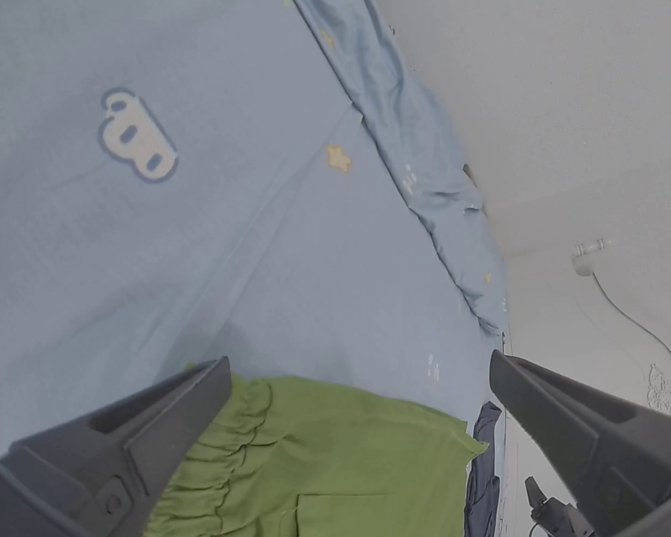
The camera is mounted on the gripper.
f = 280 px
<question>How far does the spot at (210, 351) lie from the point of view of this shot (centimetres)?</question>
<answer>13.8 cm or so.</answer>
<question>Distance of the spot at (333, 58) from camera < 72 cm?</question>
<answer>yes</answer>
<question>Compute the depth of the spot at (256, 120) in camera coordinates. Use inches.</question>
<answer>I'd say 7.4 in.</answer>
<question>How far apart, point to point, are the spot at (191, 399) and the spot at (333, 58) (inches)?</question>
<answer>Approximately 14.9 in.</answer>
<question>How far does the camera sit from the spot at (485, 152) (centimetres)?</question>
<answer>Its depth is about 130.1 cm.</answer>
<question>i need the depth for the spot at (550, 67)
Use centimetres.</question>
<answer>I'd estimate 86.8 cm.</answer>
